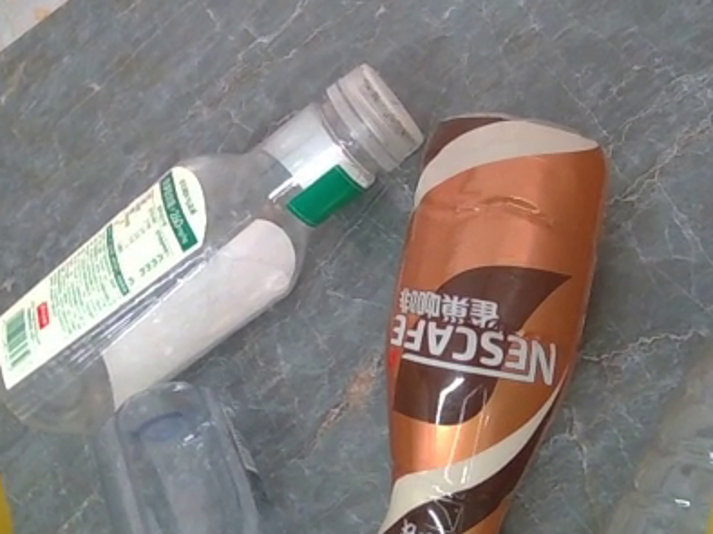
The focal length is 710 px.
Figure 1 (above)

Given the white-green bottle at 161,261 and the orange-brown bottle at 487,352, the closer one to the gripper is the orange-brown bottle.
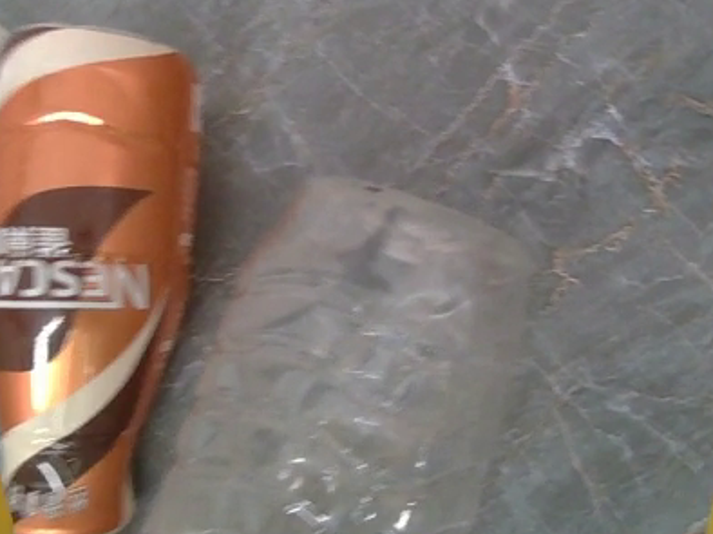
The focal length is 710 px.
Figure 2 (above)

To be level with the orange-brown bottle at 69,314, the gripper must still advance 0.083 m.
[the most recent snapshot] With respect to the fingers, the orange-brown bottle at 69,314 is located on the left.
